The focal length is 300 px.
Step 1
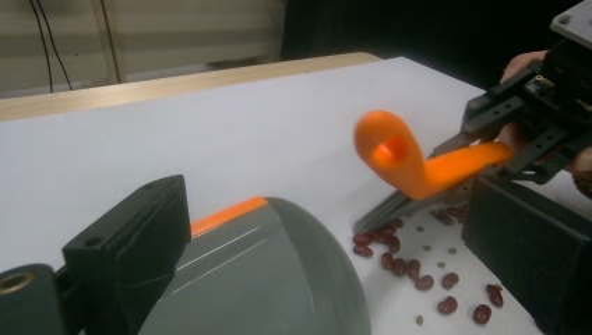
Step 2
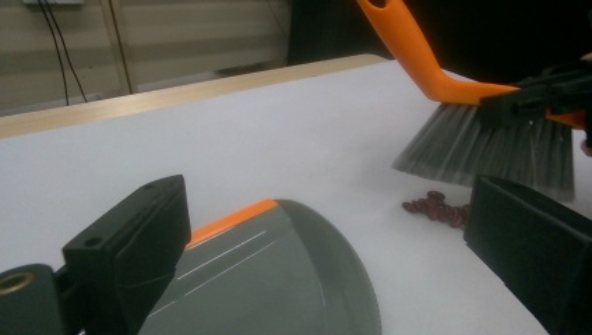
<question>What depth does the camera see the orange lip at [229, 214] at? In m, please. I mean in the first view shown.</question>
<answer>0.228</answer>
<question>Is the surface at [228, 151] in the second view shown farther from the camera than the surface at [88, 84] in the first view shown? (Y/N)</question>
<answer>N</answer>
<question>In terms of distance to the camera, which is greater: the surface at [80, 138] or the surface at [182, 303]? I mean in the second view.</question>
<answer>surface at [80, 138]</answer>
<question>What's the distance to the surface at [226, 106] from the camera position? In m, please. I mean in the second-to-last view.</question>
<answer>0.370</answer>
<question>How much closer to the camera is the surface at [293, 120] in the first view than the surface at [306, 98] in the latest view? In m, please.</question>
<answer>0.068</answer>
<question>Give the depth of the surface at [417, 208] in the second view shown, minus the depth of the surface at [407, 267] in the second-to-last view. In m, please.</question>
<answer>0.053</answer>
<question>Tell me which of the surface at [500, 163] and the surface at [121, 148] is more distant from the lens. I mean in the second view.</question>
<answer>surface at [121, 148]</answer>
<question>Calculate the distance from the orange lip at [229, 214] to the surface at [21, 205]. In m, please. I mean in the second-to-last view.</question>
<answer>0.145</answer>
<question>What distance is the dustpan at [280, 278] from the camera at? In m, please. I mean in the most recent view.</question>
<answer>0.199</answer>
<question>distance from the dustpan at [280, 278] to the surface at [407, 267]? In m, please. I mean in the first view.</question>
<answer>0.093</answer>
